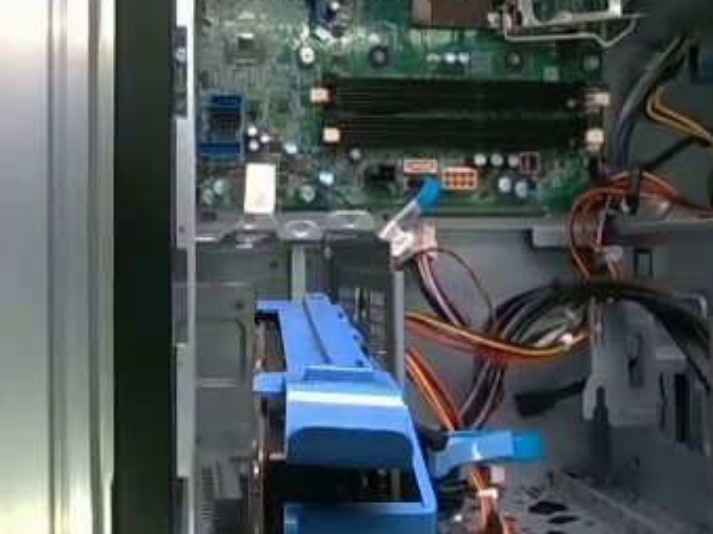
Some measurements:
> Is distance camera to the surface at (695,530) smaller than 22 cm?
no
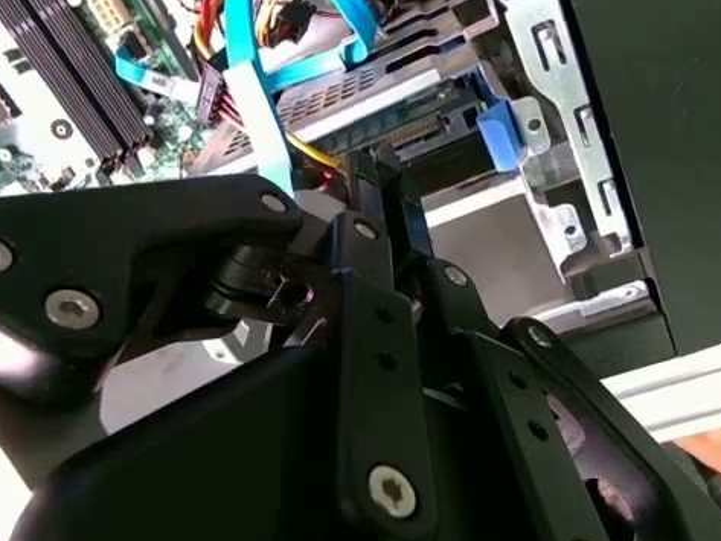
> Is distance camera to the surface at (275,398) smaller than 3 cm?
no
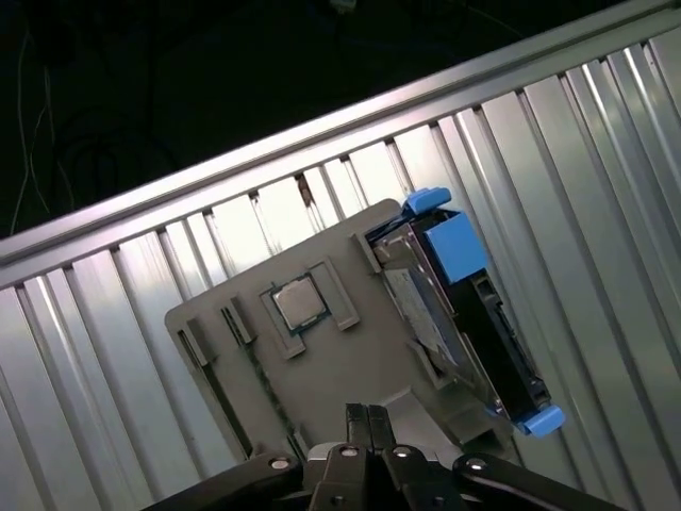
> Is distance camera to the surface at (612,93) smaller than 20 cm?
no
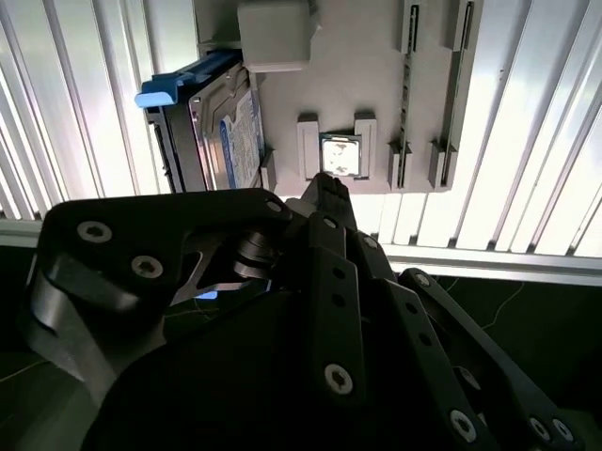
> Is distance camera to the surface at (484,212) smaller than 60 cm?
yes
